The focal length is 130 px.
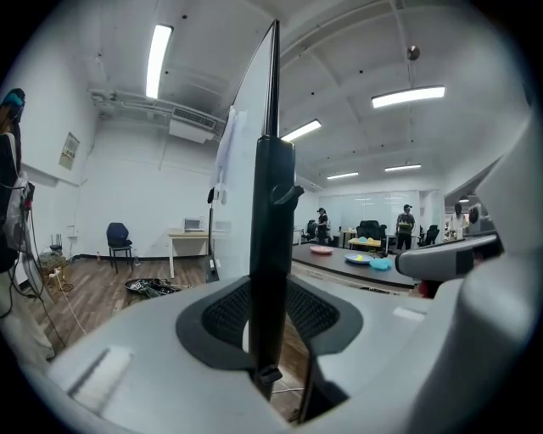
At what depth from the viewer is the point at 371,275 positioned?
0.675 m

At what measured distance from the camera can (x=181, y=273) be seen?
190.0cm

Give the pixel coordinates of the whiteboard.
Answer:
(246,169)

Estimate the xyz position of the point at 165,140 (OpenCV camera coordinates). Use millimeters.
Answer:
(-2394, -1732, 2200)

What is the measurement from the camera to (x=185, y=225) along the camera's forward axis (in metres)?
1.959

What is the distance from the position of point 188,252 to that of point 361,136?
579.7cm

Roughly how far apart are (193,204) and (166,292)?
2056mm

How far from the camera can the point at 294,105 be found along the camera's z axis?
2360 millimetres

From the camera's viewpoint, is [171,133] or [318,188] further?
[318,188]

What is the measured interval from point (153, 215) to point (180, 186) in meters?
0.879

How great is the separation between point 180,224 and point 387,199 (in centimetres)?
690.7

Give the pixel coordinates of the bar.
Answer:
[271, 238]

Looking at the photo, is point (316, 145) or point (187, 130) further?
point (316, 145)

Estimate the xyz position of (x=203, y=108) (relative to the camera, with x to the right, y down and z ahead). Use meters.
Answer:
(-1.496, -2.408, 2.163)

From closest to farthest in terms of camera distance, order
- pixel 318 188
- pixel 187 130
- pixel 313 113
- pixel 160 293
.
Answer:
1. pixel 160 293
2. pixel 187 130
3. pixel 313 113
4. pixel 318 188

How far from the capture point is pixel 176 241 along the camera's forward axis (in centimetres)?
246.2

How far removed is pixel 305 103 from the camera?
228.7 centimetres

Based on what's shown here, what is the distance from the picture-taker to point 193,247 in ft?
8.906

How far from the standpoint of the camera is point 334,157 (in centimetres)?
460.5
